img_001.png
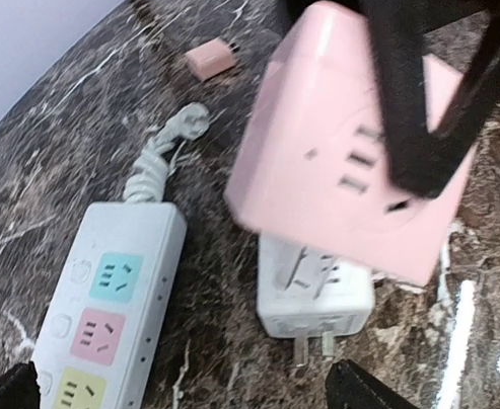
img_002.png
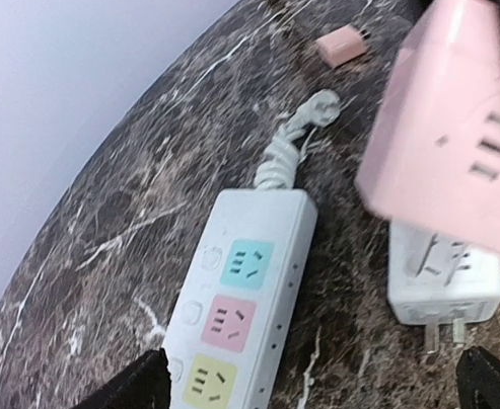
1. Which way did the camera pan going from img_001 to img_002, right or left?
left
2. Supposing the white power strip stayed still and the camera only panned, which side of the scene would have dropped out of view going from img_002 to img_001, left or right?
left
